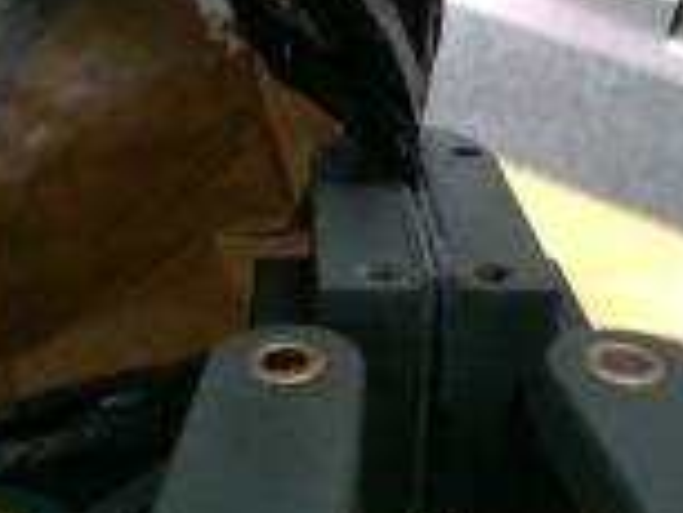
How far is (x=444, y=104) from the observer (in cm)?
154.5

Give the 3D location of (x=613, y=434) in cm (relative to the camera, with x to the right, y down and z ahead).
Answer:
(1.7, 1.1, 6.4)

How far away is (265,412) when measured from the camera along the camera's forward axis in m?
0.064

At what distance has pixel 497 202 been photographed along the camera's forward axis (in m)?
0.095

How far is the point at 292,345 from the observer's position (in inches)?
2.74

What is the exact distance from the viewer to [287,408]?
65mm

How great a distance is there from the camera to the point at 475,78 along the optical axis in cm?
160.3

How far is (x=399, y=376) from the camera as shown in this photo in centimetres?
8.0

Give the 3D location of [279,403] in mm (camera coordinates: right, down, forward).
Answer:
(-4, 9, 65)

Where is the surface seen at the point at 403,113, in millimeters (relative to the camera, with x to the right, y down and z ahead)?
(7, -15, 102)

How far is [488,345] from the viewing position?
3.17 inches

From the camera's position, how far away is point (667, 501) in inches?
2.32
